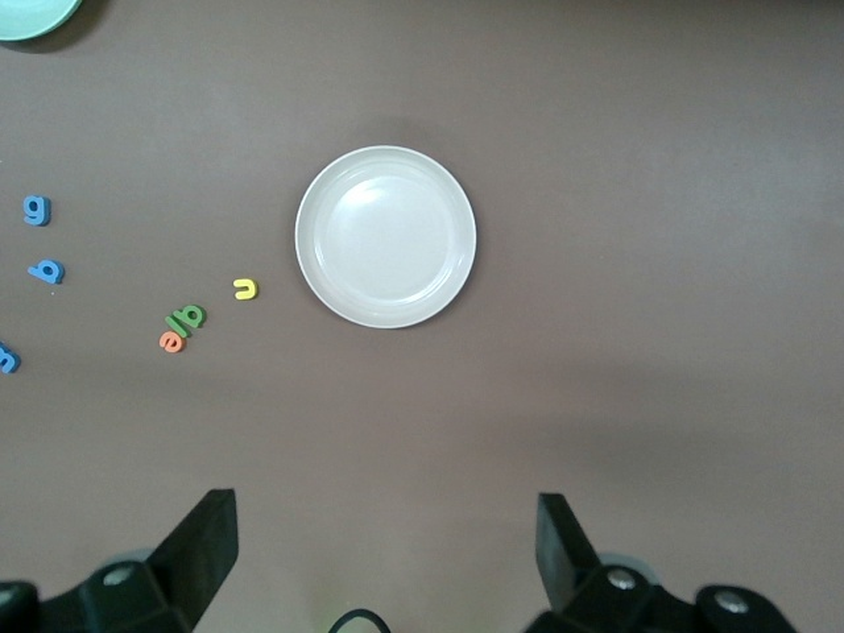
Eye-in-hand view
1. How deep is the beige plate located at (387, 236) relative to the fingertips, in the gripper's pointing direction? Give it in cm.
43.1 cm more.
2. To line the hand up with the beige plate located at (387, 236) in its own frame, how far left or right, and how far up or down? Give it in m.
Shift 0.028 m to the left and 0.104 m up.
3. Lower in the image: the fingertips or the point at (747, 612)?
The point at (747, 612) is lower in the image.
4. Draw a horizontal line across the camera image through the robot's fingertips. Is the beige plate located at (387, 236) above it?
Yes.
